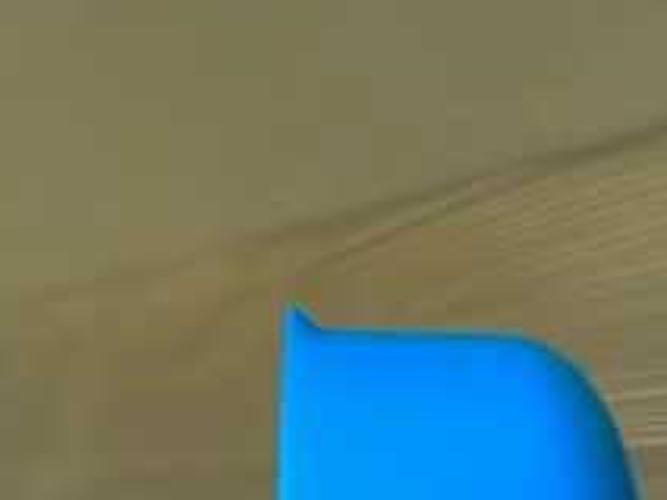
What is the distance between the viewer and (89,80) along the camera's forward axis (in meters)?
0.583

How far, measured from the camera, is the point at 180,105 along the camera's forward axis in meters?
0.580

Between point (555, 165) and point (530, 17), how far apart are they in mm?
95

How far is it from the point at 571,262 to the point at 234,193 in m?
0.245

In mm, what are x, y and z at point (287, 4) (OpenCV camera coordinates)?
(-22, -113, 485)

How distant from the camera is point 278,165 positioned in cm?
60.4

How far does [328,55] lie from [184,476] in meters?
0.263

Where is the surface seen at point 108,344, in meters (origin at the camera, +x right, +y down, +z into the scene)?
(-0.167, 0.071, 0.753)

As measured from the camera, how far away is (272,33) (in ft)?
1.658

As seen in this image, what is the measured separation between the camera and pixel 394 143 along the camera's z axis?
0.554m

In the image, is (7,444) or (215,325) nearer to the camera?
(215,325)

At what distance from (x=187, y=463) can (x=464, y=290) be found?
0.678ft

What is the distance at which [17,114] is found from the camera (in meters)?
0.636

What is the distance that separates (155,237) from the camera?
73.0cm

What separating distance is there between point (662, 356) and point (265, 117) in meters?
0.255

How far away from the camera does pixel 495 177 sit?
0.546 metres

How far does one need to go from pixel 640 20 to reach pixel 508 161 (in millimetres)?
122

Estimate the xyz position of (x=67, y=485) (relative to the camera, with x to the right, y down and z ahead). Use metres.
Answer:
(-0.183, 0.163, 0.688)

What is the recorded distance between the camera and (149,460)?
63.6 cm

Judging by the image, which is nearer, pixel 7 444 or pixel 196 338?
pixel 196 338
